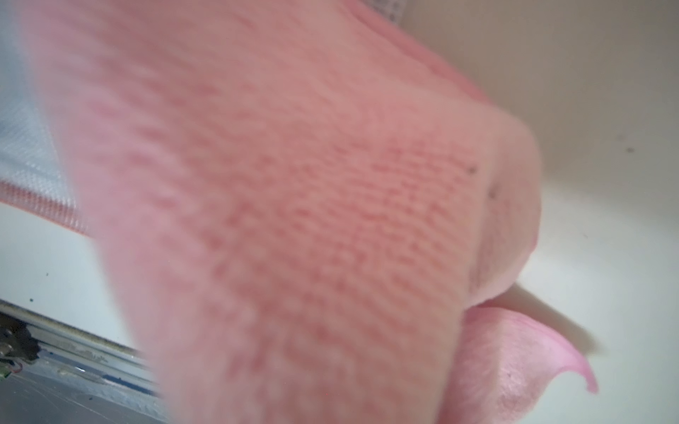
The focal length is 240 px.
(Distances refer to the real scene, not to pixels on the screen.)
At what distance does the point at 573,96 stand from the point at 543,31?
2.3cm

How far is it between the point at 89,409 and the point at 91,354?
15.6 centimetres

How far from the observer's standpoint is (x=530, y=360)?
12.8 cm

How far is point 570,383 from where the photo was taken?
0.141 metres

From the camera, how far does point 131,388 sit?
0.263 meters

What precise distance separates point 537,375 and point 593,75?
140 mm

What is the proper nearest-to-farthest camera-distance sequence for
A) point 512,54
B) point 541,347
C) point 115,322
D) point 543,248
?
point 512,54
point 543,248
point 541,347
point 115,322

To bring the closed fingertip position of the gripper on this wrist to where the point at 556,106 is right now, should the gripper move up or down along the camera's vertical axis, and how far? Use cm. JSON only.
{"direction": "up", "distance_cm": 8.4}

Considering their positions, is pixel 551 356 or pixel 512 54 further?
pixel 551 356

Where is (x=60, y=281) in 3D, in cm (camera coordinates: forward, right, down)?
(19.1, -22.5, 5.4)

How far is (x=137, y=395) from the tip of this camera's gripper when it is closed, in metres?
0.327

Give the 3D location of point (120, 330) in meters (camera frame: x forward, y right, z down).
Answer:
(0.217, -0.201, 0.102)

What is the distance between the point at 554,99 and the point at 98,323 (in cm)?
35.0

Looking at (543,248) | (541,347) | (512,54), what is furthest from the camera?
(541,347)

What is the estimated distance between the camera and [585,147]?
0.086m

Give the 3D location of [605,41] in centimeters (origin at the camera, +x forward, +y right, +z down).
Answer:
(7.3, 8.2, -4.8)

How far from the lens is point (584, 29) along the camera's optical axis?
0.072 m

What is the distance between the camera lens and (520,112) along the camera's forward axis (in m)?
0.084

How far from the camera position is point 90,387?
0.283m

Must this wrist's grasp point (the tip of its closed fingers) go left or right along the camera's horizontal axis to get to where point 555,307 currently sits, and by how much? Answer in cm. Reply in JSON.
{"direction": "right", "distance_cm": 10.7}

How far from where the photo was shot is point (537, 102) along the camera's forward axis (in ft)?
0.270

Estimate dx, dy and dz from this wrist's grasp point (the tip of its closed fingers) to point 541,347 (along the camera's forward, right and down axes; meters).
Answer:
(0.031, 0.107, 0.018)

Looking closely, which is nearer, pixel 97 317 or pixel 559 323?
pixel 559 323

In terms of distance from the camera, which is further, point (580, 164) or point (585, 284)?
point (585, 284)

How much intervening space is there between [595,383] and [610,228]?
103mm

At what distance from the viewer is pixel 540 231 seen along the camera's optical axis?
102 mm

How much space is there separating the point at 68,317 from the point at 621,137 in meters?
0.395
